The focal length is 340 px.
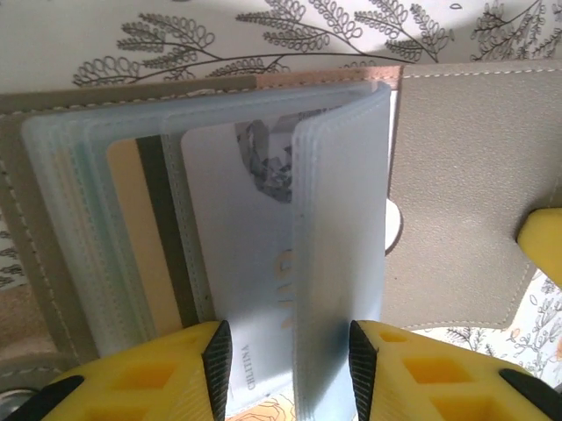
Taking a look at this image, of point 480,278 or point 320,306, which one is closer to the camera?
point 320,306

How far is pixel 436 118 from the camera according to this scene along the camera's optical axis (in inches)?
4.08

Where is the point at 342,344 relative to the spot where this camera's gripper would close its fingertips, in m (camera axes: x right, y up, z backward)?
(0.015, -0.004, -0.004)

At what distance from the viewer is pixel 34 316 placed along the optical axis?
8.2 centimetres

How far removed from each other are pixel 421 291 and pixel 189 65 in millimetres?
118

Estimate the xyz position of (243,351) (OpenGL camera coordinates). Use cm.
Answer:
(-1.2, -4.2, -10.1)

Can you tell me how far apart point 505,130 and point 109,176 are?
0.374ft

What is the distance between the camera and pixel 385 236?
111mm

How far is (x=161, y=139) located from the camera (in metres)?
0.074

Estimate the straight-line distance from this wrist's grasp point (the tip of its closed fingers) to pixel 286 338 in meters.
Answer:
0.014

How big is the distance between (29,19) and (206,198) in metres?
0.048

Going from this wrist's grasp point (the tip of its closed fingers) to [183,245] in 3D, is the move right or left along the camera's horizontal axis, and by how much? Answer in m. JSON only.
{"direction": "left", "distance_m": 0.026}

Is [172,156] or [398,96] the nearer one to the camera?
[172,156]

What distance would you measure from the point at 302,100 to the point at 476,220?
3.16 inches

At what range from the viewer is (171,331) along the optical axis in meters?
0.091

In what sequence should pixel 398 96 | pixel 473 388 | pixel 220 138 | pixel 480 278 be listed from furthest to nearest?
pixel 480 278
pixel 398 96
pixel 220 138
pixel 473 388

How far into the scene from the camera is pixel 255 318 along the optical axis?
9.9 centimetres

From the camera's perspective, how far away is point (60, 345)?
3.41 inches

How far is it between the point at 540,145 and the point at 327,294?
0.285 feet

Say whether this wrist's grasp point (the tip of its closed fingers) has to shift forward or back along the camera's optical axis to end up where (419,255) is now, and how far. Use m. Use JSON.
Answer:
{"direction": "forward", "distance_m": 0.033}

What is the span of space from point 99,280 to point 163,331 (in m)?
0.021

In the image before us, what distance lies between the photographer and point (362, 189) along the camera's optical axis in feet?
0.299

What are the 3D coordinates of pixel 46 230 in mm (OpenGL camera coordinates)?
(-54, -4, -77)

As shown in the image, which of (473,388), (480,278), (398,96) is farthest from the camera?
(480,278)

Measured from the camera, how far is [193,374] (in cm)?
6.3

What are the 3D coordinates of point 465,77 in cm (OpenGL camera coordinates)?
(5.4, 3.9, -10.0)

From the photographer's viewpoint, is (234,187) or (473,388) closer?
(473,388)
